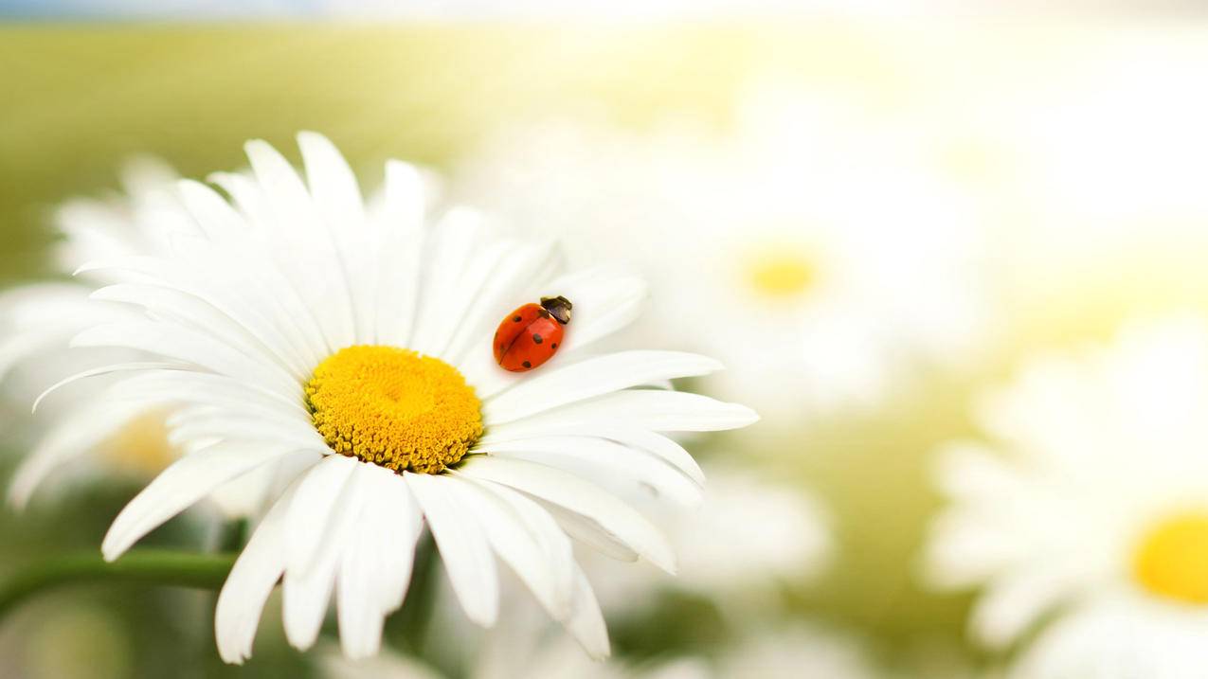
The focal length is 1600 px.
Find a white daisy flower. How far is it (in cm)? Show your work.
Position in the image: (391, 399)
Opposite edges: (87, 268), (696, 500)
Size in the image = sqrt((696 - 87)^2 + (500 - 268)^2) = 652 px
True size ≈ 6.1 cm
Depth = focal length * true size / size in the image = 1600 * 6.1 / 652 = 15.0 cm
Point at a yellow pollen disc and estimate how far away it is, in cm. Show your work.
Position in the image: (394, 408)
Opposite edges: (306, 385), (481, 430)
Size in the image = sqrt((481 - 306)^2 + (430 - 385)^2) = 181 px
True size ≈ 1.7 cm
Depth = focal length * true size / size in the image = 1600 * 1.7 / 181 = 15.0 cm
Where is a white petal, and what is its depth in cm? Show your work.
Position in the image: (650, 411)
Opposite edges: (514, 423), (754, 411)
Size in the image = sqrt((754 - 514)^2 + (423 - 411)^2) = 240 px
True size ≈ 2.2 cm
Depth = focal length * true size / size in the image = 1600 * 2.2 / 240 = 14.7 cm
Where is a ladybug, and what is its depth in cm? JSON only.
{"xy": [531, 333], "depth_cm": 16.0}
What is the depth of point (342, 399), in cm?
15.1
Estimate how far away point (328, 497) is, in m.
0.134
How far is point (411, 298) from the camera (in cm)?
16.9
